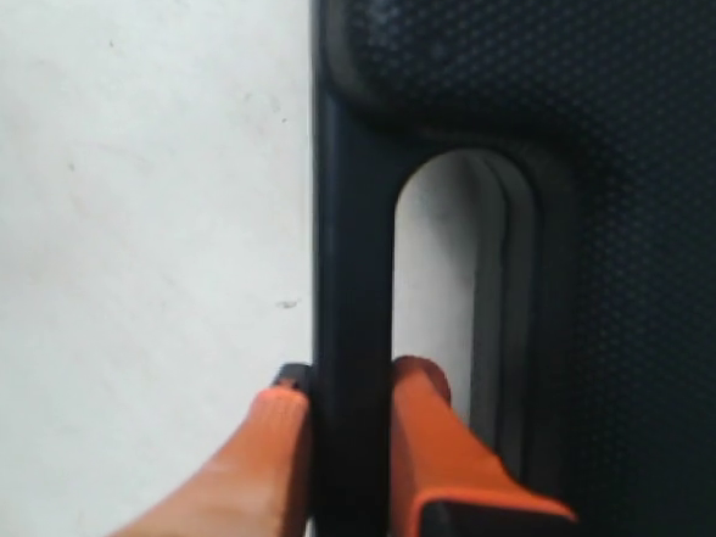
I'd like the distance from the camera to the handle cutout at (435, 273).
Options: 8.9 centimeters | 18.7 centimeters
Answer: 18.7 centimeters
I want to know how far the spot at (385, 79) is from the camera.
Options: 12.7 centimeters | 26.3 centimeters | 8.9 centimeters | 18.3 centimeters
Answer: 8.9 centimeters
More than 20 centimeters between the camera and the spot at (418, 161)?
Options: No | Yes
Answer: No
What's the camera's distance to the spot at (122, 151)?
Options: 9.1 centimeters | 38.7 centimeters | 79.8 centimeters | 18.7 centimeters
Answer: 18.7 centimeters
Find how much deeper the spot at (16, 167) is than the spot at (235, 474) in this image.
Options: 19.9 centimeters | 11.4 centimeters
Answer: 11.4 centimeters
